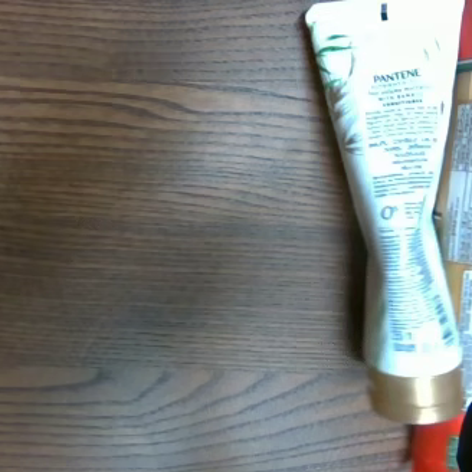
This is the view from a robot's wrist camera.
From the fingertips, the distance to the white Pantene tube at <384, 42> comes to 0.21 metres.
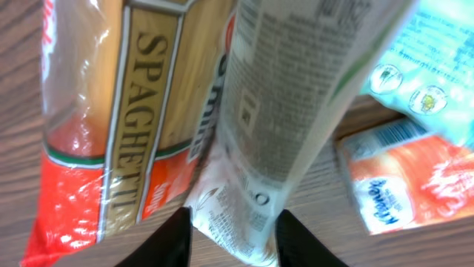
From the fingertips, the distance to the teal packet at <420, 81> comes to 0.09 metres.
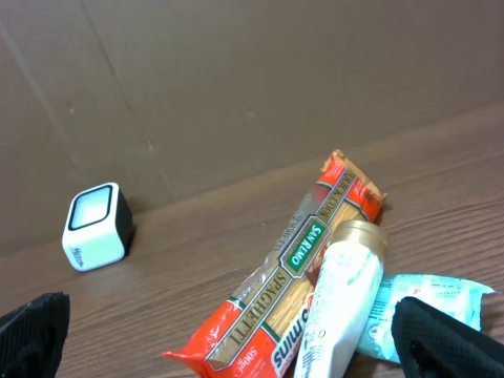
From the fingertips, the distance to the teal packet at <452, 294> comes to 0.23 metres.
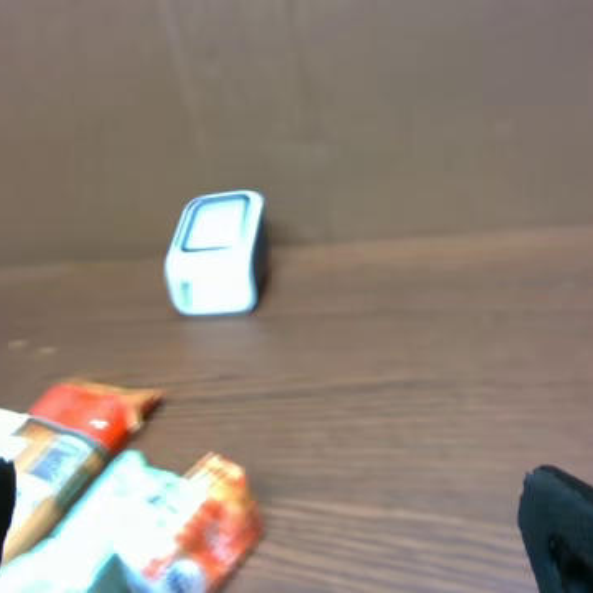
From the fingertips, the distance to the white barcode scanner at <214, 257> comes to 0.45 metres.
